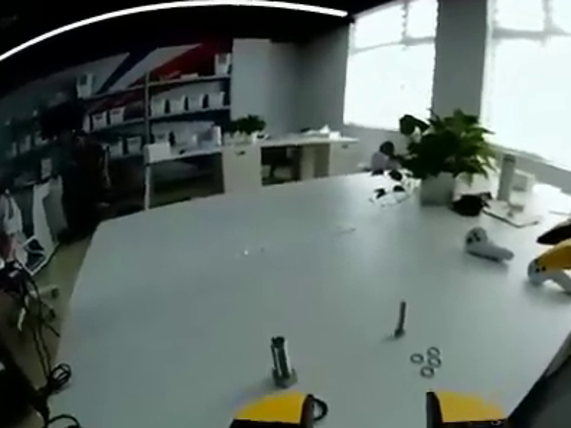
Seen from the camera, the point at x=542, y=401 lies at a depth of 219 mm.
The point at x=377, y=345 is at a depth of 390 mm.
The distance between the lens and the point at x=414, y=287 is 522 mm.
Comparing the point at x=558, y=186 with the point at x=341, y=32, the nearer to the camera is the point at x=558, y=186.
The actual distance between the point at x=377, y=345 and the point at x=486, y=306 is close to 232 mm.
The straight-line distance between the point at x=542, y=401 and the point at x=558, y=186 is 2383 mm.
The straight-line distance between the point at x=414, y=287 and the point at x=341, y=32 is 4971 mm.
